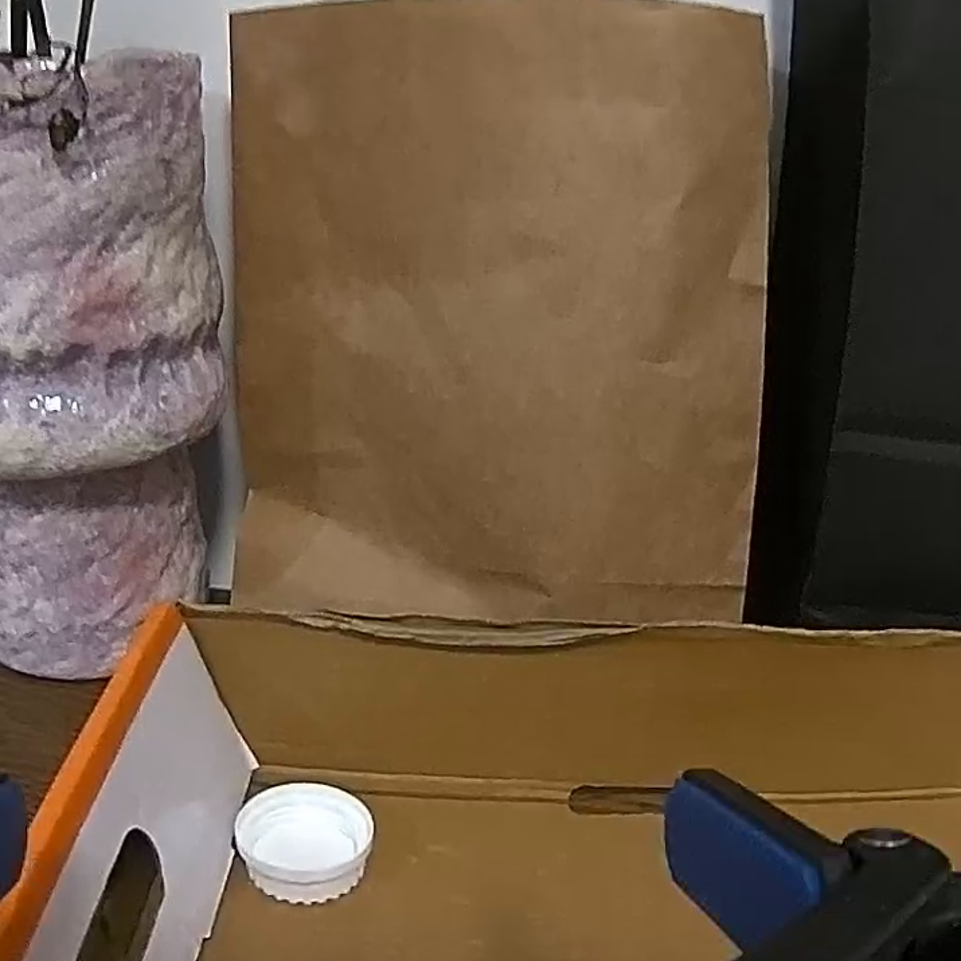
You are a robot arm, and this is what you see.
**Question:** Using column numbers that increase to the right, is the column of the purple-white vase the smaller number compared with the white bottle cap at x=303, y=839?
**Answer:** yes

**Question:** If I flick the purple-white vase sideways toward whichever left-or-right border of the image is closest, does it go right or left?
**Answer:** left

